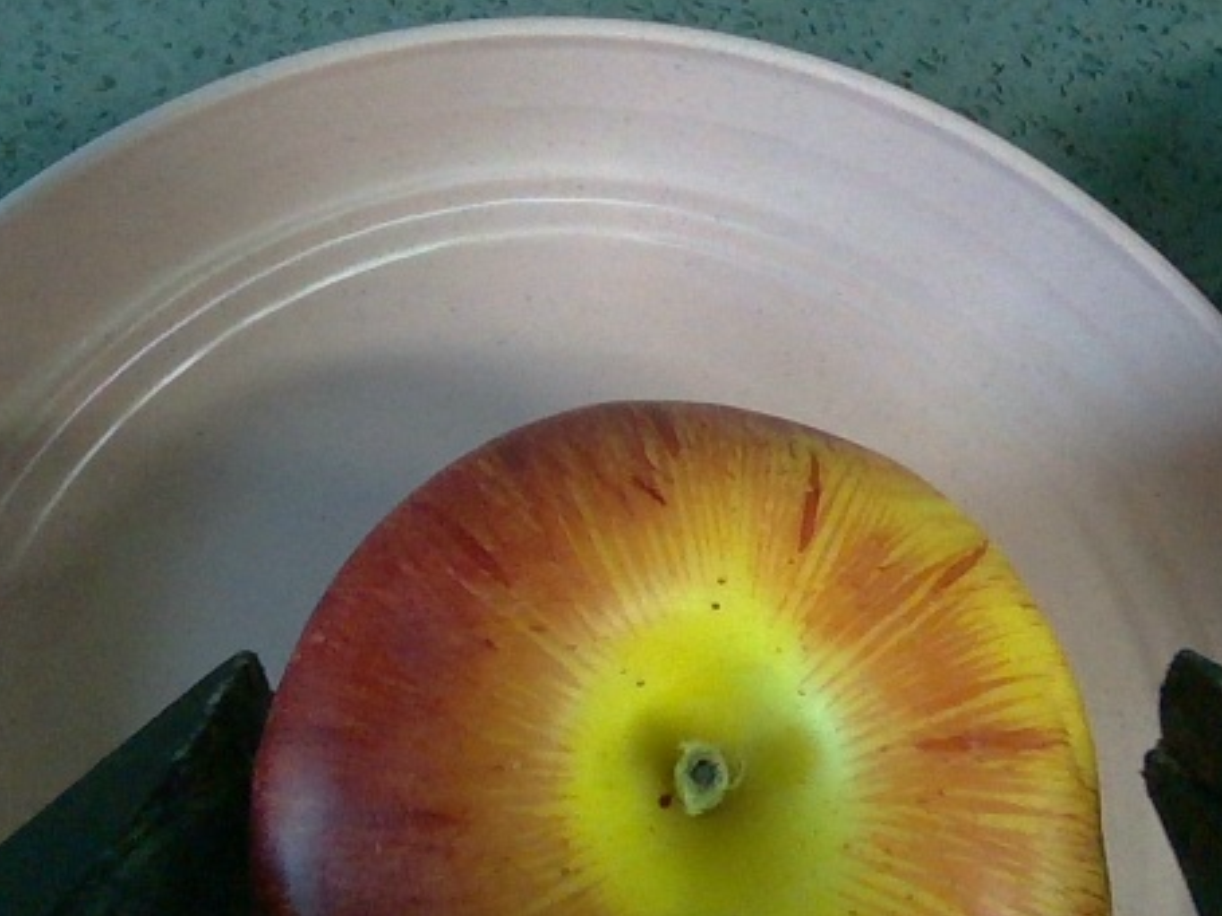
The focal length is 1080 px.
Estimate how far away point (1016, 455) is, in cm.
14.4
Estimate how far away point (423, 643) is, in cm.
7.8
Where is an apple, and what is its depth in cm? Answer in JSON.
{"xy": [675, 756], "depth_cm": 7.5}
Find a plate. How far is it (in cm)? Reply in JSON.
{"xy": [92, 466], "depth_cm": 13.7}
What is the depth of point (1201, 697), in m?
0.091
